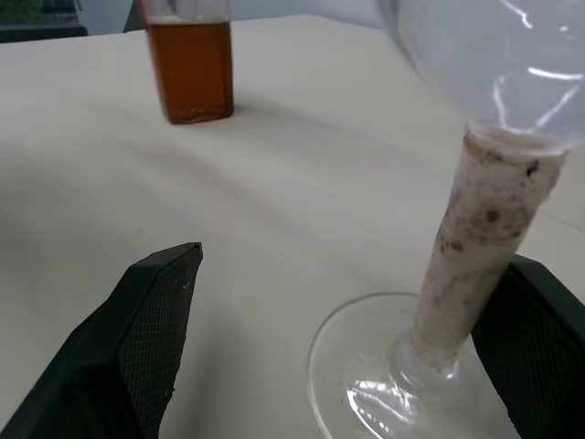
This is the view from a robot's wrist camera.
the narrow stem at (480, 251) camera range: 68mm
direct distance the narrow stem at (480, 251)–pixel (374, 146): 181mm
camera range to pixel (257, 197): 186mm
